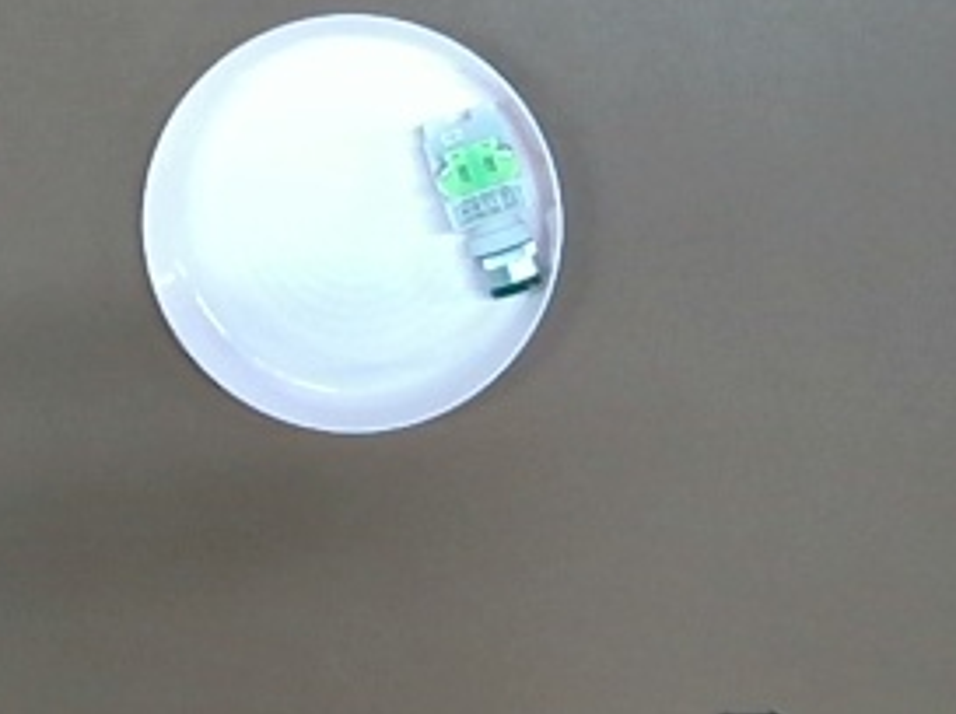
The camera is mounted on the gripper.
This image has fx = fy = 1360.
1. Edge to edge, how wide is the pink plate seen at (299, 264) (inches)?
about 7.3 inches
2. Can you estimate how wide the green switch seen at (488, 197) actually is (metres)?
about 0.040 metres
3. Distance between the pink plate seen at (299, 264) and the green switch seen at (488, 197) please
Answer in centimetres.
about 9.2 centimetres
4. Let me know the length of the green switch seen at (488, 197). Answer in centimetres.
about 8.1 centimetres
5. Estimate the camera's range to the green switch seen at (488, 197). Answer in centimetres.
about 58.1 centimetres
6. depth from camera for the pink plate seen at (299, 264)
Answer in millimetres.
about 609 millimetres
